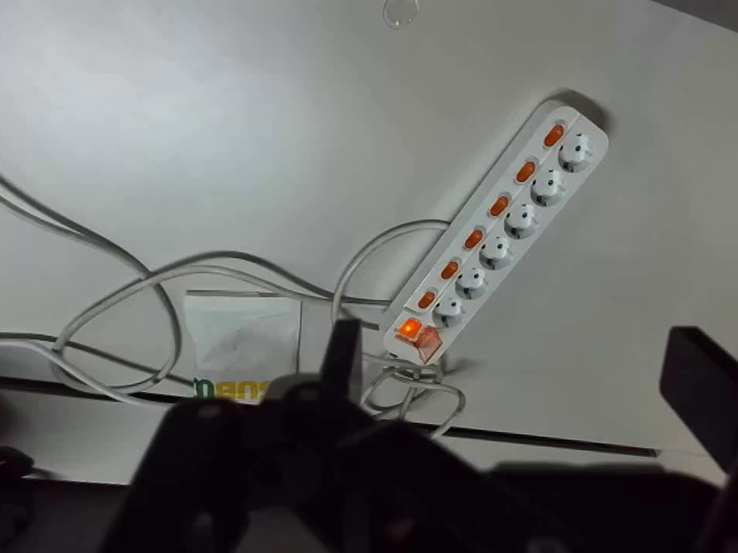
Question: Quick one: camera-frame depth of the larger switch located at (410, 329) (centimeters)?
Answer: 62.7

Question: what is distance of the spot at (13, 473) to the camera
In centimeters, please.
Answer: 73.3

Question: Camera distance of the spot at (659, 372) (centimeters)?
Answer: 77.4

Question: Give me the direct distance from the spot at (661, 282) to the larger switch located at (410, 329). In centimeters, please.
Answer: 33.1

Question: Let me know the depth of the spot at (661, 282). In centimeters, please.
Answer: 68.5

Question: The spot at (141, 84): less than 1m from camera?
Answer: yes

